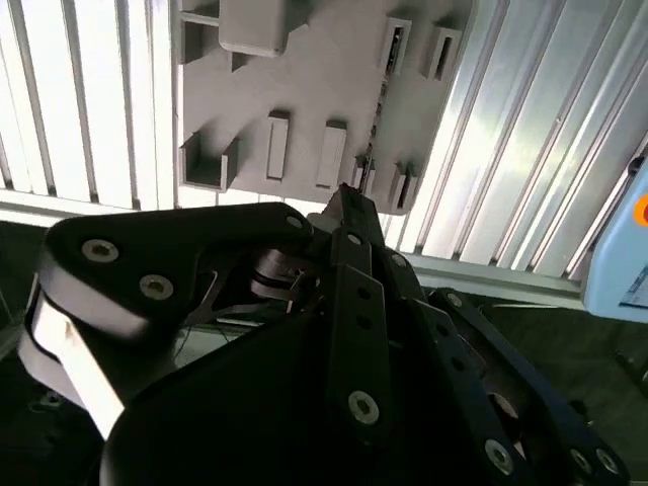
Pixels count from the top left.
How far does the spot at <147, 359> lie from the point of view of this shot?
Depth: 7.4 cm.
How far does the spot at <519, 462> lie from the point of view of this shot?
Depth: 6.9 cm.
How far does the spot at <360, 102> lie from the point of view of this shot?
Depth: 32.3 cm.
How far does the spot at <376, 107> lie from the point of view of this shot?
Depth: 32.4 cm.
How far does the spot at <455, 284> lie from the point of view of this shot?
Depth: 41.9 cm.
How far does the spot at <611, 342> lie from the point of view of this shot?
Depth: 150.2 cm.
